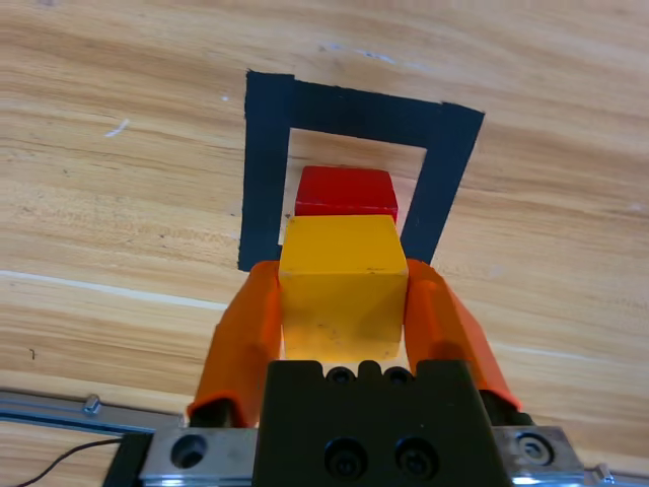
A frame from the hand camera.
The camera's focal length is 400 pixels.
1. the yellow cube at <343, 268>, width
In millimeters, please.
40
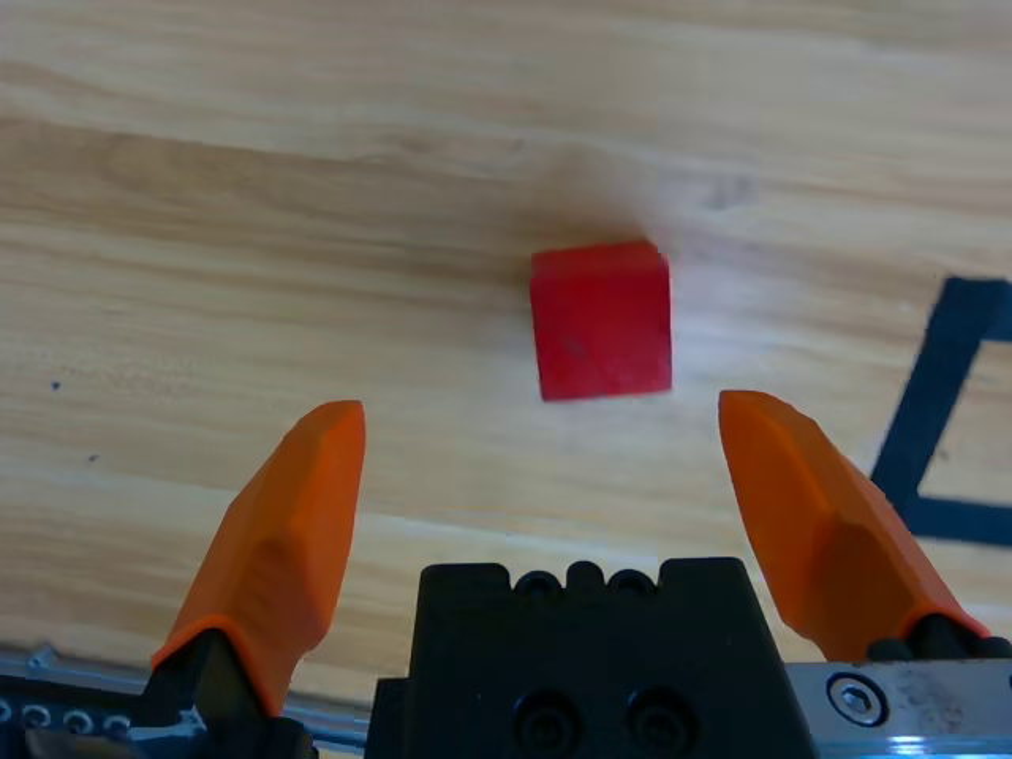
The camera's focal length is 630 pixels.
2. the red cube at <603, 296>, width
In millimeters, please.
39
